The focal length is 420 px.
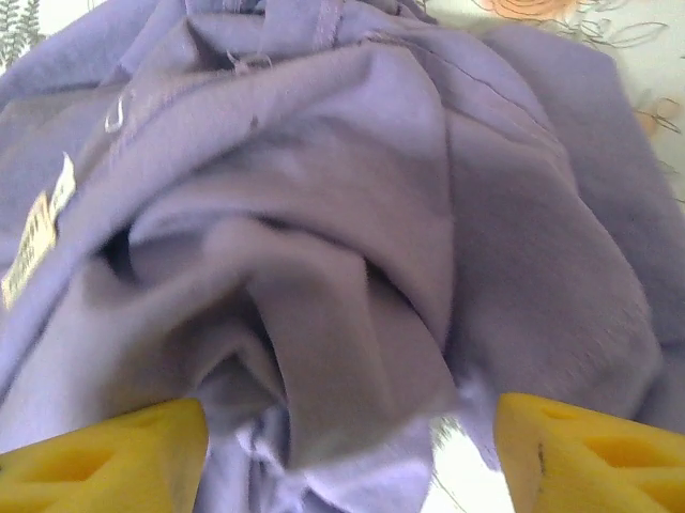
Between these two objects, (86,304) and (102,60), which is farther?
(102,60)

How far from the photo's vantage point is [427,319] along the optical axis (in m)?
0.118

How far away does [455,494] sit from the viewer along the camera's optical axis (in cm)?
16.3

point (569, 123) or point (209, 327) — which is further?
point (569, 123)

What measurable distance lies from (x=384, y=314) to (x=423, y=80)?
6.8cm

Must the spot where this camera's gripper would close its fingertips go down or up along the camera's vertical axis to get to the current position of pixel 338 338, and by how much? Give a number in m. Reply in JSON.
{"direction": "up", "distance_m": 0.018}

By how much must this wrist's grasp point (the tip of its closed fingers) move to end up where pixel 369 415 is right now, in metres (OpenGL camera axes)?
(0.004, 0.000, -0.001)

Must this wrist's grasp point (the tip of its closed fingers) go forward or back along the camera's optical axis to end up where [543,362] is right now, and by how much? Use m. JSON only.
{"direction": "forward", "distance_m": 0.019}

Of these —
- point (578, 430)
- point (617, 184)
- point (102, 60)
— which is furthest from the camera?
point (102, 60)

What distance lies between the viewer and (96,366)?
7.8cm

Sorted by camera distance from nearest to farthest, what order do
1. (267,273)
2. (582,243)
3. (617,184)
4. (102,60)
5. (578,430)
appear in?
(578,430) < (267,273) < (582,243) < (617,184) < (102,60)

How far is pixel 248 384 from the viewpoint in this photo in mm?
93

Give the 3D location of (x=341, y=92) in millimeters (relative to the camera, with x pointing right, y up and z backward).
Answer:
(-1, 46, -117)

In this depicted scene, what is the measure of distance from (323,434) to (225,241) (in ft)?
0.158

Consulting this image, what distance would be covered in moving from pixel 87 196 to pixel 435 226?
9.5cm

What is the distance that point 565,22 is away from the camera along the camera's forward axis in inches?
6.64

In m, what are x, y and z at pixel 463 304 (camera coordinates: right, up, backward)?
(0.036, -0.015, -0.128)

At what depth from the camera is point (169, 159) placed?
10.2 centimetres

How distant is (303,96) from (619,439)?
0.339 feet

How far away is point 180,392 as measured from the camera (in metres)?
0.085

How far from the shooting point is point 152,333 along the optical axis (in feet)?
0.264

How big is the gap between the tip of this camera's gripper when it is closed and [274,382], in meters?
0.019

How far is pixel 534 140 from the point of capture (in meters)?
0.129

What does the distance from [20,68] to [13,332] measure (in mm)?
162

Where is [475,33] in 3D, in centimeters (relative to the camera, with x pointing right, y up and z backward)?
(5.5, 9.4, -17.6)

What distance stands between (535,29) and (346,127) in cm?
10.3
